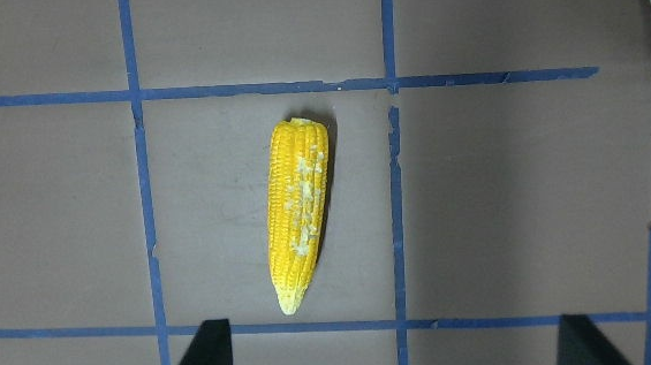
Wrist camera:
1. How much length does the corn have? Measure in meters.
It's about 0.180 m long.
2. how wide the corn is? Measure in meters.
It measures about 0.046 m.
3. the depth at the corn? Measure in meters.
Looks like 0.451 m.
